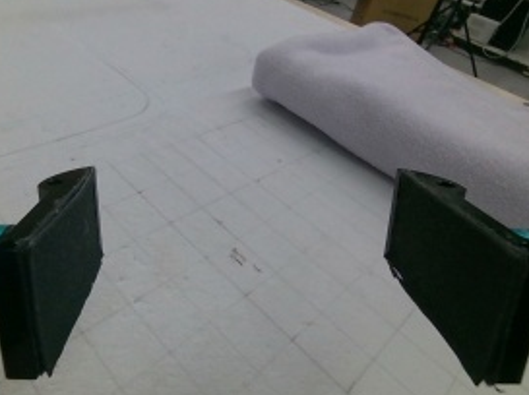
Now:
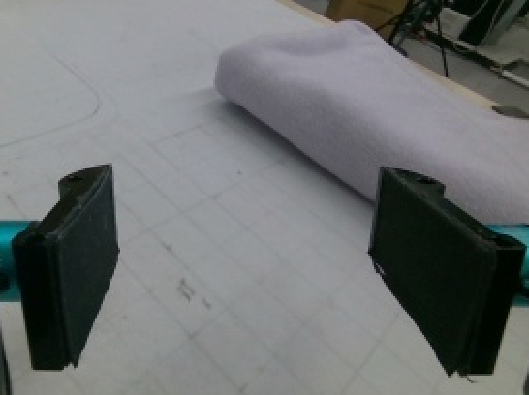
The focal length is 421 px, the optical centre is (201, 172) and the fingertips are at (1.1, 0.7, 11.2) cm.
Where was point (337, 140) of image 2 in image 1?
[370, 128]
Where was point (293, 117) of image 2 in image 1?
[328, 108]
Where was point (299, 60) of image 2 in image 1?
[331, 58]
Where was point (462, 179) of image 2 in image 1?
[491, 159]
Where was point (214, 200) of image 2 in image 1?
[257, 183]
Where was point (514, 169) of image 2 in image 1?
out of view
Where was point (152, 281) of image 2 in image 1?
[207, 249]
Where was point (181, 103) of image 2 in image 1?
[222, 101]
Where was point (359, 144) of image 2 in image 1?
[391, 131]
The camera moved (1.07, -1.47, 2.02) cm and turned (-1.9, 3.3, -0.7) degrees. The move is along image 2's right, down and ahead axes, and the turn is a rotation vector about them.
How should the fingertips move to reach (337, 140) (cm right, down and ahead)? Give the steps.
In image 1: (370, 128)
Lens distortion: small
Without the rotation = (370, 128) rotated by (1.9, -3.3, 0.7) degrees = (344, 117)
Parallax in y = 117 - 140 = -23 px
Pixels from centre = 117 - 172 = -55 px
Depth = (focal length · move down - pixels from centre · move ahead) / parallax = (421 · (-1.47) - (-55) · 2.02) / (-23) = (-618.87 - (-111.1)) / (-23) = -507.77 / (-23) = 22.1 cm
Right of the camera = (x - centre x) · depth / focal length = (337 - 201) · 22.1 / 421 = 7.1 cm
Down from the camera = (y - centre y) · depth / focal length = (140 - 172) · 22.1 / 421 = -1.7 cm
From the fingertips = (right, down, depth) - fingertips = (7.1, -1.7, 22.1) - (1.1, 0.7, 11.2) = (6.0, -2.4, 10.9) cm
Between the fingers? no
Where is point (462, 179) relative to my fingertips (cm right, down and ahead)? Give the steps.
In image 1: (491, 159)
Lens distortion: small
Without the rotation = (491, 159) rotated by (1.9, -3.3, 0.7) degrees = (457, 149)
Parallax in y = 149 - 179 = -30 px
Pixels from centre = 149 - 172 = -23 px
Depth = (focal length · move down - pixels from centre · move ahead) / parallax = (421 · (-1.47) - (-23) · 2.02) / (-30) = (-618.87 - (-46.46)) / (-30) = -572.41 / (-30) = 19.1 cm
Right of the camera = (x - centre x) · depth / focal length = (462 - 201) · 19.1 / 421 = 11.8 cm
Down from the camera = (y - centre y) · depth / focal length = (179 - 172) · 19.1 / 421 = 0.3 cm
From the fingertips = (right, down, depth) - fingertips = (11.8, 0.3, 19.1) - (1.1, 0.7, 11.2) = (10.7, -0.4, 7.9) cm
Between the fingers? no
